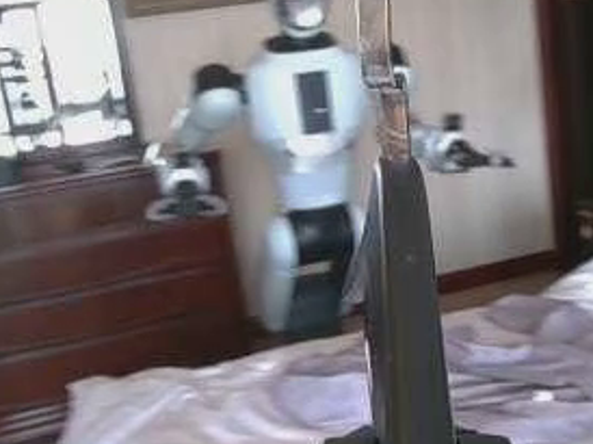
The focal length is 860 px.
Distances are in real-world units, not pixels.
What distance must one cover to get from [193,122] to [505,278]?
2363mm

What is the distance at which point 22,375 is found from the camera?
3.062 meters

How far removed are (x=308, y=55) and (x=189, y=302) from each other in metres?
1.462

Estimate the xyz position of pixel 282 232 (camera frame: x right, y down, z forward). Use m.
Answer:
(-0.030, 0.028, 2.124)

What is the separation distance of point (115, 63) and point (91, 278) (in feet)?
2.854

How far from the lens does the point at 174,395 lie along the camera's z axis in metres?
1.560

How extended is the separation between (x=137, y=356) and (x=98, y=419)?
1691 millimetres

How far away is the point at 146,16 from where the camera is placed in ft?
11.252

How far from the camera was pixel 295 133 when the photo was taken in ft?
6.459

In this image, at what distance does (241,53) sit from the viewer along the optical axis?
3550 mm

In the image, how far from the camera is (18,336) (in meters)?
3.034

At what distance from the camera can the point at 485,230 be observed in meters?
3.937

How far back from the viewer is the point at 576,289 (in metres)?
1.859

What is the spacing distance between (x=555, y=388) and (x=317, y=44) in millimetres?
1042

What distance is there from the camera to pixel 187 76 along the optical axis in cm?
350.9

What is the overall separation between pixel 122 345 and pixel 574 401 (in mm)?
2200

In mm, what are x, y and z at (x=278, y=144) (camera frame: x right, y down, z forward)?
(-38, -179, 1991)

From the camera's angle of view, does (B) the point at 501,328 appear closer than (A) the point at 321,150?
Yes

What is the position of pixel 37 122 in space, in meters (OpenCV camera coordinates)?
(-0.980, -0.378, 3.361)
